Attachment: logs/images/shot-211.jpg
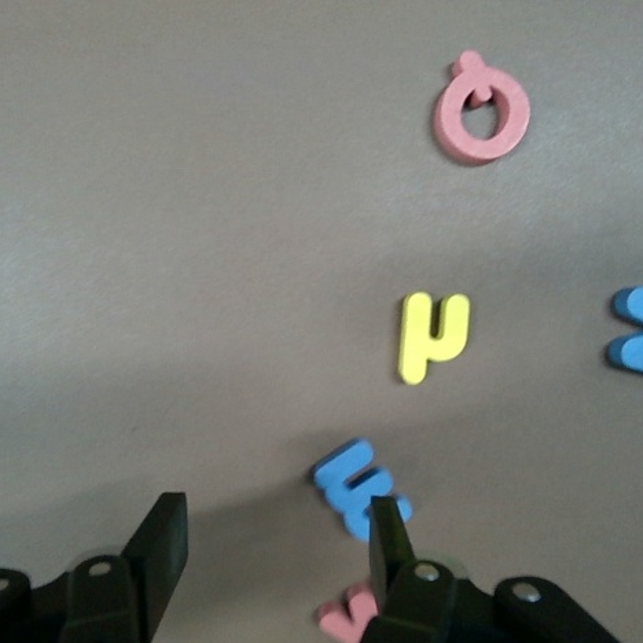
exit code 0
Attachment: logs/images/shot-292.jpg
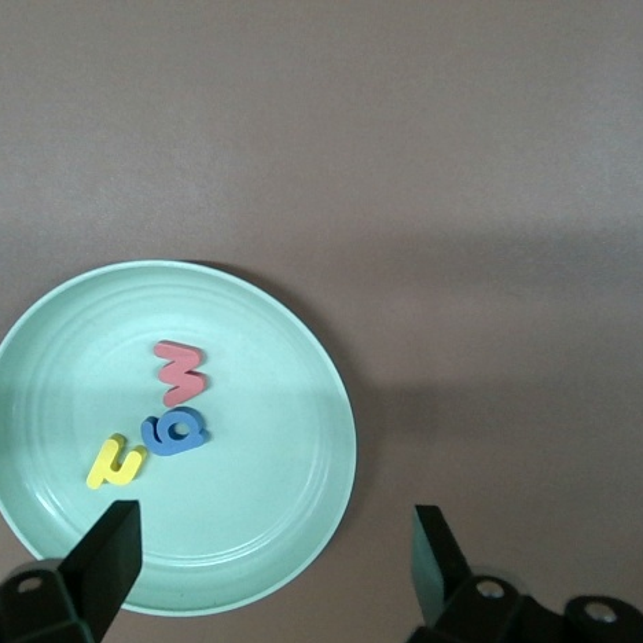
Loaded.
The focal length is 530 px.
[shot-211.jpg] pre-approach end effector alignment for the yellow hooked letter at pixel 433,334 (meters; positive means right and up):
[0.057, 0.059]
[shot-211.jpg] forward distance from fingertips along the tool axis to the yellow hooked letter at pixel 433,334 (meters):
0.046
